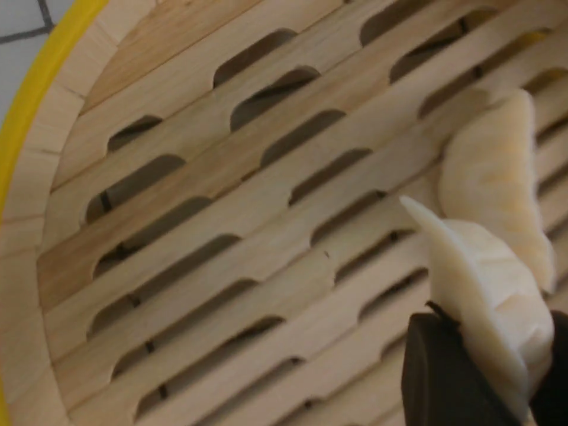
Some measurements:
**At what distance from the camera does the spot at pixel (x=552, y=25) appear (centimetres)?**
17.6 centimetres

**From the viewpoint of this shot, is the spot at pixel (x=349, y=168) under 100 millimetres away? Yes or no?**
no

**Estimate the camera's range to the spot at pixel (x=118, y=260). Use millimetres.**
172 millimetres

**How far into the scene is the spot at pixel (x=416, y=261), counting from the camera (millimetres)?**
176 millimetres

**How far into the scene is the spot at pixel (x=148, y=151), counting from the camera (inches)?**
6.8 inches

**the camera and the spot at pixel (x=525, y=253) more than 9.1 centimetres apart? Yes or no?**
yes

